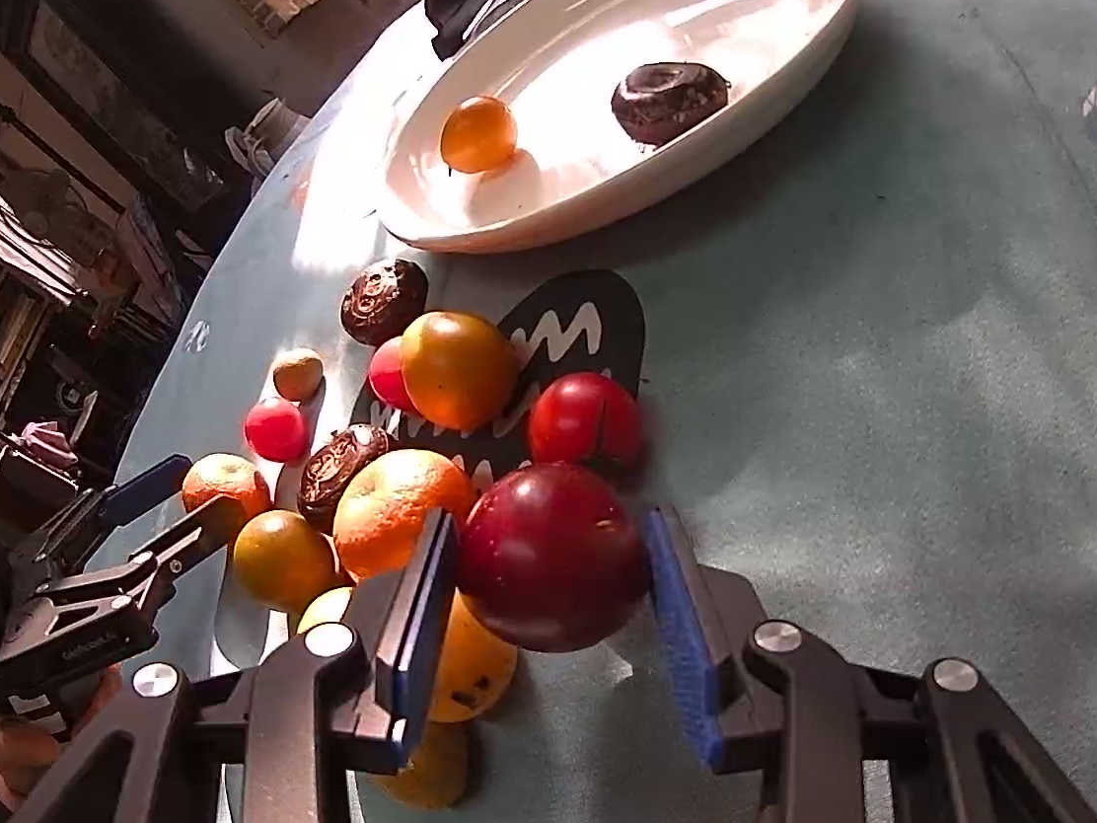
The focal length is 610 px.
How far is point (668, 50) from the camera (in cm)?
25.7
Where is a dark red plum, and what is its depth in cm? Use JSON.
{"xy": [550, 555], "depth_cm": 10.4}
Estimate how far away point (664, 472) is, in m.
0.155
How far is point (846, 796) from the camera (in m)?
0.047
